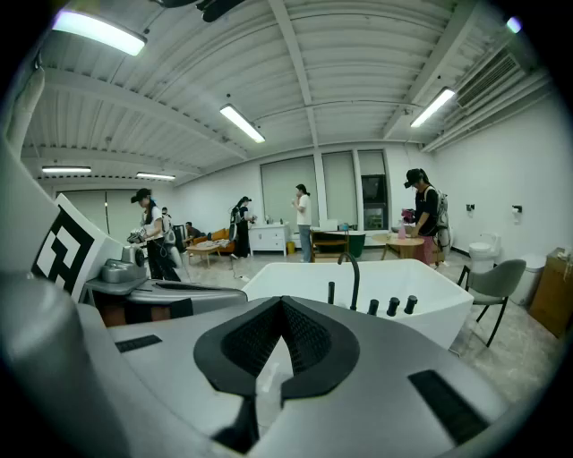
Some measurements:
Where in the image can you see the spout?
x=356, y=276
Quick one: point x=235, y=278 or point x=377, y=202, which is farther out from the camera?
point x=377, y=202
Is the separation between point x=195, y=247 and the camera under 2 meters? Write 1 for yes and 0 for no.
0
